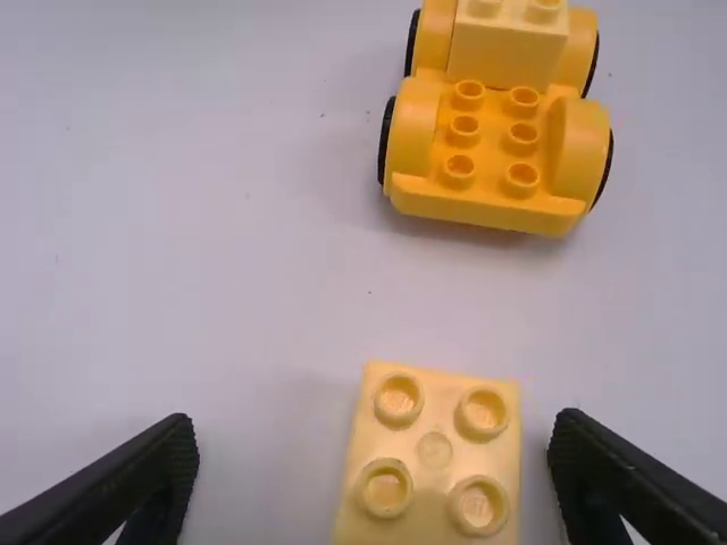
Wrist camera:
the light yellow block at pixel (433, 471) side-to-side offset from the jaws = right: 0.4 inches
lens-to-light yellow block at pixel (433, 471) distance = 3.1 inches
